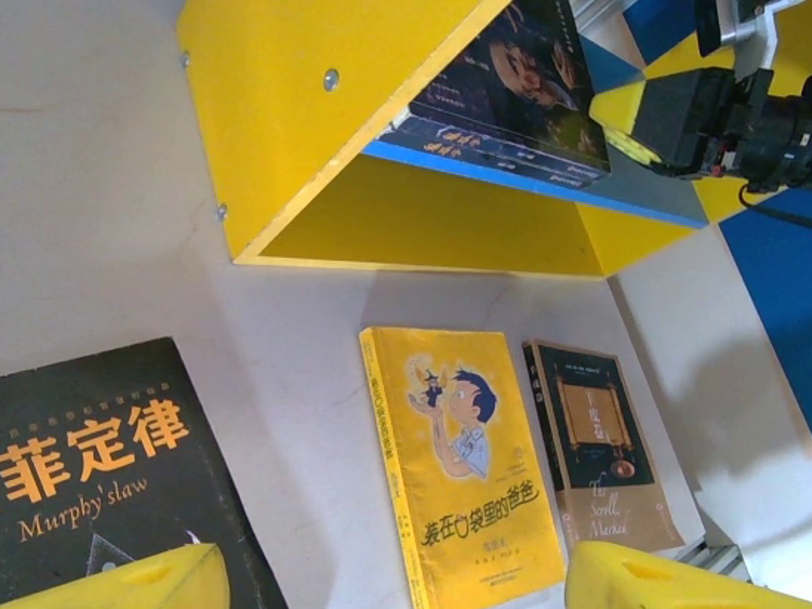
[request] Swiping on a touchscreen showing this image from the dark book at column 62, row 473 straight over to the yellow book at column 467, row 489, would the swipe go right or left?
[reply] right
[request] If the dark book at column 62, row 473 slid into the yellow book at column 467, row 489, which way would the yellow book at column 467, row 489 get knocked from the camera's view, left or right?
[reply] right
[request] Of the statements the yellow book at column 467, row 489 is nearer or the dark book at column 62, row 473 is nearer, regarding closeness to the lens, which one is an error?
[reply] the yellow book is nearer
